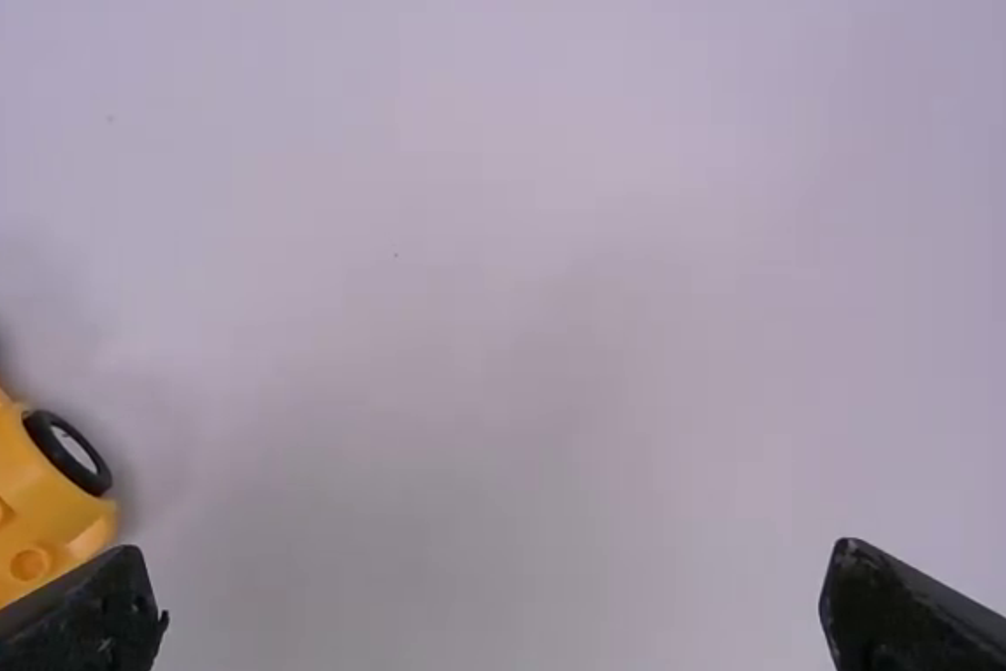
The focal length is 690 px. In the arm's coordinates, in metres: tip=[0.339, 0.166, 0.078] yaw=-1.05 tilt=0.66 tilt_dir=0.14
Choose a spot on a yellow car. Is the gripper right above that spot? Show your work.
Yellow car: at (16, 510)
Where the gripper would land: (386, 504)
Error right in the image ≈ -0.089 m
Error up in the image ≈ 0.004 m
Image right, in the arm's axes = (cos(yaw), sin(yaw)) = (cos(-1.05), sin(-1.05)) = (0.498, -0.867)
Image up, in the arm's axes = (-sin(yaw), cos(yaw)) = (0.867, 0.498)
Move = error right * image right + error up * image up = -0.089 * (0.498, -0.867) + 0.004 * (0.867, 0.498) = (-0.041, 0.079) m
New position = tip + move = (0.339, 0.166) + (-0.041, 0.079) = (0.298, 0.245) m
Distance to move = sqrt((-0.041)^2 + 0.079^2) = 0.089 m
Lined up (within 0.02 m)? 0.089 >= 0.02, so no
